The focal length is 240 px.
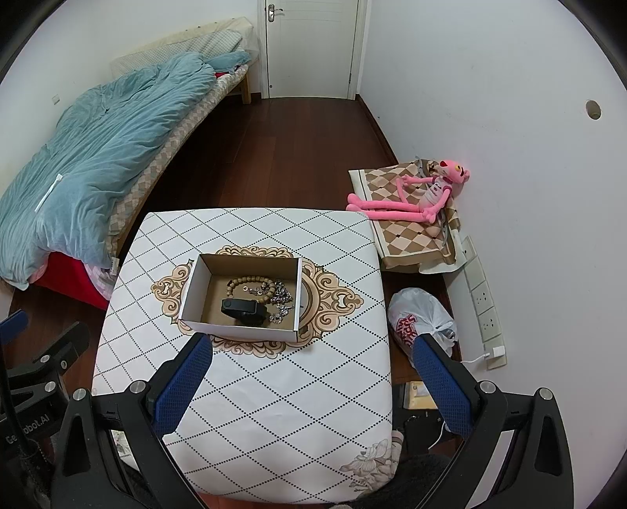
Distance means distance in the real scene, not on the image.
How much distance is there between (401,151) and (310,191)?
0.588m

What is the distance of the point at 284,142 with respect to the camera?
58.37 inches

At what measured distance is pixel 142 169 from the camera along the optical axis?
60.8 centimetres

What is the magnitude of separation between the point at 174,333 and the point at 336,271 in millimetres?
323

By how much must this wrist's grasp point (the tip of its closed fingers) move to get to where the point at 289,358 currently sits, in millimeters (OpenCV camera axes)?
(-36, 110, 238)

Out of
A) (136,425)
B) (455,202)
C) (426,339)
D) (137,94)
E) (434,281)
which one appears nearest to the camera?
(136,425)

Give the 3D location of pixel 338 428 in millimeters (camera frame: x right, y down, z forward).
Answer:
(41, 248, 308)

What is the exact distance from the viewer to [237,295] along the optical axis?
0.418 m

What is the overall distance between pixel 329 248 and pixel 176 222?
0.364 meters

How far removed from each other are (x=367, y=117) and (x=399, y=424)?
2.114 metres

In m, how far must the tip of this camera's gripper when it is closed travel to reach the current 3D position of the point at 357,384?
0.275

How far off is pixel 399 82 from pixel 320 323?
1427mm

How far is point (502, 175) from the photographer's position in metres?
0.494

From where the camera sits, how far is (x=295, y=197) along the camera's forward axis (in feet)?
3.920

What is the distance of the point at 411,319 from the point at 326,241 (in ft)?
1.336

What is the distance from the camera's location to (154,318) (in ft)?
1.264

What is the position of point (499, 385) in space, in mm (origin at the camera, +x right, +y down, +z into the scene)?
(553, 347, 482)

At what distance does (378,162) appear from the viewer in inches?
55.55

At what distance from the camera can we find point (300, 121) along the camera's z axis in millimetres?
1673

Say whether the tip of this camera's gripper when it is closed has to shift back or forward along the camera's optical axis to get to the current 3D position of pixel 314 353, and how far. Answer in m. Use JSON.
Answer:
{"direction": "forward", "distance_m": 0.244}

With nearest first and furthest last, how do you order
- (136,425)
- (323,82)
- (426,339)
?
(136,425) → (426,339) → (323,82)

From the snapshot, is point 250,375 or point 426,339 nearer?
point 426,339

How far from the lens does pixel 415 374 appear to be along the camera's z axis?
2.425 feet

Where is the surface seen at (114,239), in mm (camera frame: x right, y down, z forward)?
(-576, -79, 532)

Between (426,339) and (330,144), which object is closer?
(426,339)

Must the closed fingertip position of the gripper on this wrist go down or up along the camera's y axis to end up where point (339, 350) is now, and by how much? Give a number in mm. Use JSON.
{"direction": "down", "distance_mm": 100}
